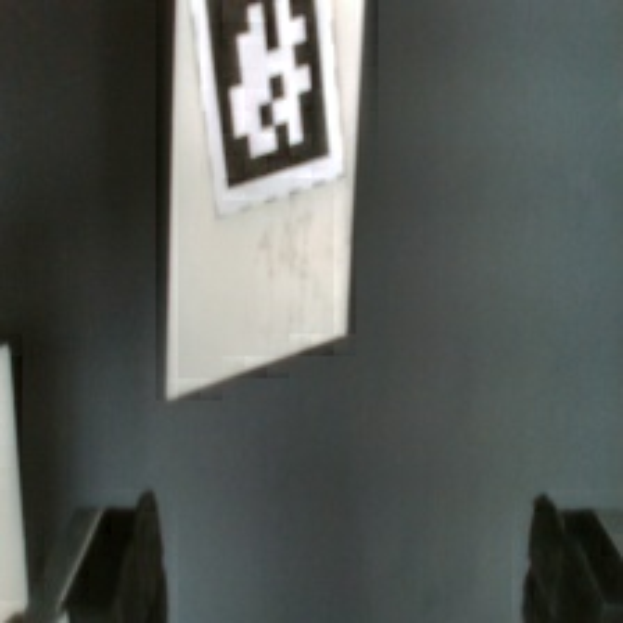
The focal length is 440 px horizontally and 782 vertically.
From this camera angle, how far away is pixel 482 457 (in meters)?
0.131

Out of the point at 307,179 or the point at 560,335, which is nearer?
the point at 307,179

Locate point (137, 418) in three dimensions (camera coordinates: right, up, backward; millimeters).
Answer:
(-48, -17, -118)

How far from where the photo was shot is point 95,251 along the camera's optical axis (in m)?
0.114

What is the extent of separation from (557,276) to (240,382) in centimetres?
9.5

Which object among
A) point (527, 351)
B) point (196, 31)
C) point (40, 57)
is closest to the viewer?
point (196, 31)

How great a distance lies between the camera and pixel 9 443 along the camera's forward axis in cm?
11.1

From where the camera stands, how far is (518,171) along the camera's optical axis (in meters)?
0.128

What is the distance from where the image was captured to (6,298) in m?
0.112

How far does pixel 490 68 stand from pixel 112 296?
10.9 centimetres

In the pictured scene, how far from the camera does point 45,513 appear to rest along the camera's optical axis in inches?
4.56

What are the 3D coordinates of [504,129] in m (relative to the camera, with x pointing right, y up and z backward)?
(0.054, 0.029, -0.127)

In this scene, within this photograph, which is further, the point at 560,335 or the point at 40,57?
the point at 560,335

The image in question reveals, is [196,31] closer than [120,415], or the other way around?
[196,31]

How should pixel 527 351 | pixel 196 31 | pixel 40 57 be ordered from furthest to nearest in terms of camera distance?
pixel 527 351, pixel 40 57, pixel 196 31

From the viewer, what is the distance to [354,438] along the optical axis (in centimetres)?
12.6

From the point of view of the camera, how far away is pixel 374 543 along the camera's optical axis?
128 millimetres

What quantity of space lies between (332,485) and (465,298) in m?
0.049

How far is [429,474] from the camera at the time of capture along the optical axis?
129mm

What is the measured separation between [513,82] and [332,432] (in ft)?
0.251

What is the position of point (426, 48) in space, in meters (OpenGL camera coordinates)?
(0.031, 0.040, -0.122)

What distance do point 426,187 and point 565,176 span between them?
0.042 meters

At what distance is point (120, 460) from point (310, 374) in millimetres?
52
